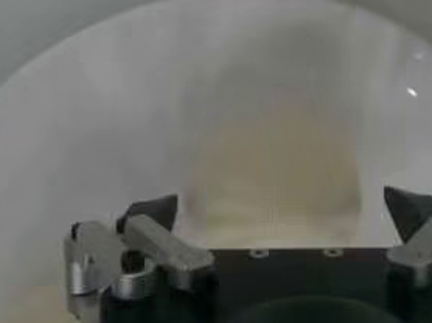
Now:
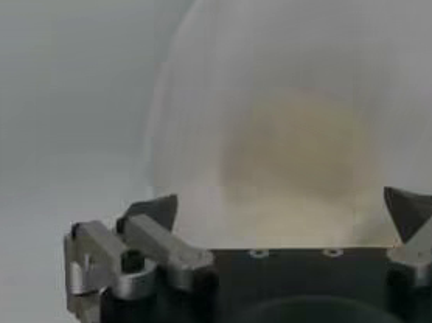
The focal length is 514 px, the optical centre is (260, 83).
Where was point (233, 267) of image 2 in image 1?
on the gripper
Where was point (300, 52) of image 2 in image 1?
[81, 217]
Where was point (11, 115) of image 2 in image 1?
out of view
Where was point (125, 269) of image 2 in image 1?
on the gripper
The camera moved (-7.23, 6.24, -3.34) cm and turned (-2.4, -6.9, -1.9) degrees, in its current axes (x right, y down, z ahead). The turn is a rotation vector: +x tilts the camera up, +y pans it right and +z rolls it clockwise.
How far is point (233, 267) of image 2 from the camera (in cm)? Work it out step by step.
Match in image 1: it moves with the camera, so can't triangulate
Estimated depth ≈ 15.9 cm
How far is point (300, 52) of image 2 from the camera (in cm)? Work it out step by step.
Match in image 1: (81, 217)
Lens distortion: small
With the camera's turn undone = (81, 217) rotated by (2.4, 6.9, 1.9) degrees = (146, 185)
Disparity in x = 146 − 300 = -154 px
Pixels from centre = 146 − 260 = -114 px
Depth = (focal length × move right − pixels from centre × move ahead) / disparity = (514 × (-7.23) − (-114) × (-3.34)) / (-154) = (-3716.22 − 380.76) / (-154) = -4096.98 / (-154) = 26.6 cm
